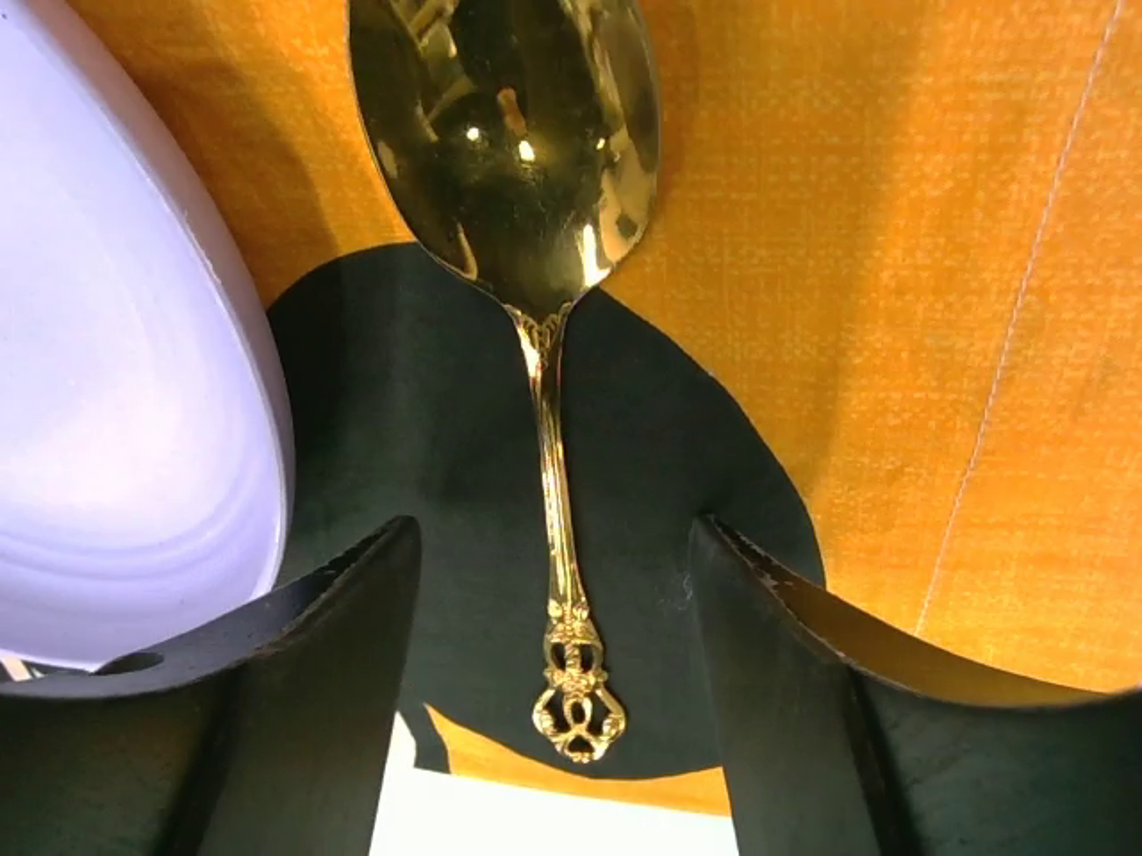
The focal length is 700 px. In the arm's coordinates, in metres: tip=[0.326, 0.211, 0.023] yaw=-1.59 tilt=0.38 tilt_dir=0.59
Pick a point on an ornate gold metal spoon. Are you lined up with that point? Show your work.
Ornate gold metal spoon: at (539, 403)
Going straight down, the gripper lands at: (557, 518)
Offset right in the image ≈ -0.004 m
Offset up in the image ≈ 0.029 m
Image right, in the arm's axes = (cos(yaw), sin(yaw)) = (cos(-1.59), sin(-1.59)) = (-0.019, -1.000)
Image up, in the arm's axes = (-sin(yaw), cos(yaw)) = (1.000, -0.019)
Move = offset right × image right + offset up × image up = -0.004 × (-0.019, -1.000) + 0.029 × (1.000, -0.019) = (0.029, 0.003) m
New position = tip + move = (0.326, 0.211) + (0.029, 0.003) = (0.355, 0.214) m
Distance to move = √(0.029² + 0.003²) = 0.029 m
Lined up (within 0.02 m)? 0.029 ≥ 0.02, so no
